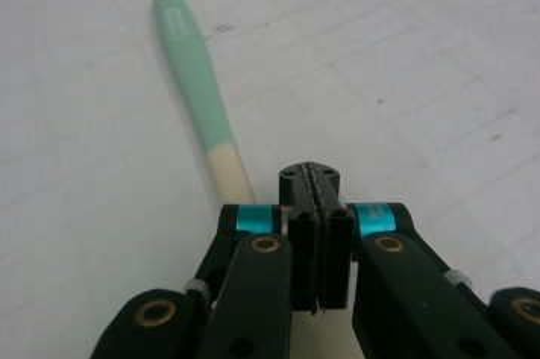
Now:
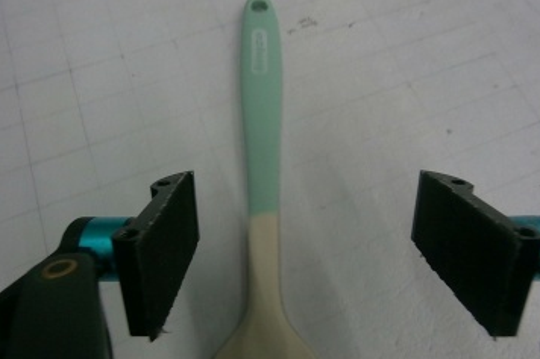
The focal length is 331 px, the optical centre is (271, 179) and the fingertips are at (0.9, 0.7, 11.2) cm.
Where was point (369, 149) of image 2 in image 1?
[294, 129]
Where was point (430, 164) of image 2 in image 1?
[364, 134]
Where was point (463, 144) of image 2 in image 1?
[397, 111]
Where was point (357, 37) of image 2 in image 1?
[274, 33]
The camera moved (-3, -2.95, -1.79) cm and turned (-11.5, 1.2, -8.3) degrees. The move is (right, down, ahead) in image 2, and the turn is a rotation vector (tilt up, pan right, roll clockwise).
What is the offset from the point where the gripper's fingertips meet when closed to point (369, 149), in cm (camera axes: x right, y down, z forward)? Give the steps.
Match in image 1: (294, 129)
Lens distortion: small
Without the rotation = (294, 129) rotated by (11.5, -1.2, 8.3) degrees = (300, 62)
Parallax in y = 62 - 149 = -87 px
Pixels from centre = 62 - 179 = -117 px
Depth = (focal length * move down - pixels from centre * move ahead) / parallax = (331 * (-2.95) - (-117) * (-1.79)) / (-87) = (-976.45 - 209.43) / (-87) = -1185.88 / (-87) = 13.6 cm
Right of the camera = (x - centre x) * depth / focal length = (369 - 271) * 13.6 / 331 = 4.0 cm
Down from the camera = (y - centre y) * depth / focal length = (149 - 179) * 13.6 / 331 = -1.2 cm
From the fingertips = (right, down, depth) - fingertips = (4.0, -1.2, 13.6) - (0.9, 0.7, 11.2) = (3.1, -1.9, 2.4) cm
Between the fingers? no
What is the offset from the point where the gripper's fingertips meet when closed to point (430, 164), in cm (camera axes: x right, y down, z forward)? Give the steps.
Match in image 1: (364, 134)
Lens distortion: small
Without the rotation = (364, 134) rotated by (11.5, -1.2, 8.3) degrees = (371, 79)
Parallax in y = 79 - 164 = -85 px
Pixels from centre = 79 - 179 = -100 px
Depth = (focal length * move down - pixels from centre * move ahead) / parallax = (331 * (-2.95) - (-100) * (-1.79)) / (-85) = (-976.45 - 179) / (-85) = -1155.45 / (-85) = 13.6 cm
Right of the camera = (x - centre x) * depth / focal length = (430 - 271) * 13.6 / 331 = 6.5 cm
Down from the camera = (y - centre y) * depth / focal length = (164 - 179) * 13.6 / 331 = -0.6 cm
From the fingertips = (right, down, depth) - fingertips = (6.5, -0.6, 13.6) - (0.9, 0.7, 11.2) = (5.6, -1.3, 2.4) cm
Between the fingers? no
